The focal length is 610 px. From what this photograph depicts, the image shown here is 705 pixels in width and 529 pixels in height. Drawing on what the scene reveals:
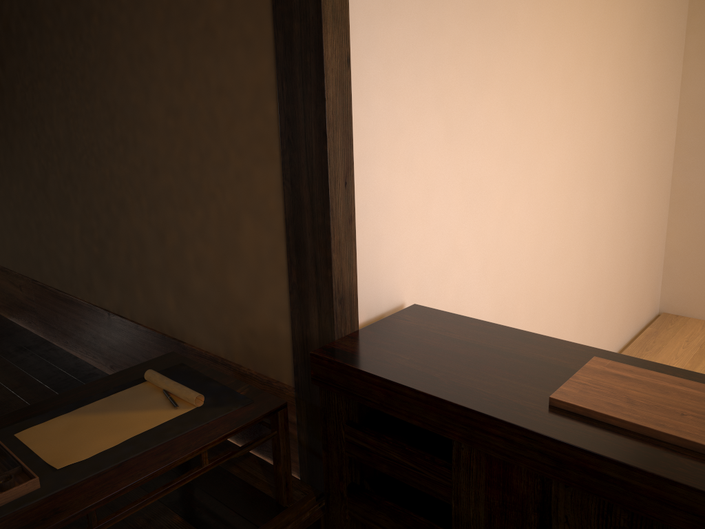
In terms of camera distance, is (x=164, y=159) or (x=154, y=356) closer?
(x=164, y=159)

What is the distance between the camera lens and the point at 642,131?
367cm

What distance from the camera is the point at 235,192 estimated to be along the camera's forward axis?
193 centimetres

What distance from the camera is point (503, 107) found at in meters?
2.35

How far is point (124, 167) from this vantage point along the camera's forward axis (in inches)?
92.5

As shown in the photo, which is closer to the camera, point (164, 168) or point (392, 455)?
point (392, 455)

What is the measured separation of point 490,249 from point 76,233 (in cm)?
182

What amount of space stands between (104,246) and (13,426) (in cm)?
103

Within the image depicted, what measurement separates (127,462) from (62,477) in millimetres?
148

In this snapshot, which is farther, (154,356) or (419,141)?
(154,356)

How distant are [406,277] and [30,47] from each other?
1.97 meters

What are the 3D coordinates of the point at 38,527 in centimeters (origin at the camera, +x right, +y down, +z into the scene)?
(-67, 60, 130)

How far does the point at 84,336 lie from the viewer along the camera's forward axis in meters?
2.90

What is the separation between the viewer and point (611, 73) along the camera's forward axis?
3.16m

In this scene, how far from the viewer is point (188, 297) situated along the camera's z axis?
2232 millimetres

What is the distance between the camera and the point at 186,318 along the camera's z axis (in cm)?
227

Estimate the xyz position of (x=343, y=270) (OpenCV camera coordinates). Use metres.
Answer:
(-0.02, 0.07, 1.72)

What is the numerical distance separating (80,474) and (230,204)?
879 mm

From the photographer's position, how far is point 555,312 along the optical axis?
9.96ft

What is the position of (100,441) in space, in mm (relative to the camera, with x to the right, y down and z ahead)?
(-666, 513, 1611)

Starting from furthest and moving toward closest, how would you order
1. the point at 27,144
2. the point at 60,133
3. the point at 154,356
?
the point at 27,144, the point at 60,133, the point at 154,356

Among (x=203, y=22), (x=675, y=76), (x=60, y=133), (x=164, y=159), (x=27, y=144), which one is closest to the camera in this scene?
(x=203, y=22)

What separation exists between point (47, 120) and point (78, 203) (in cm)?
41
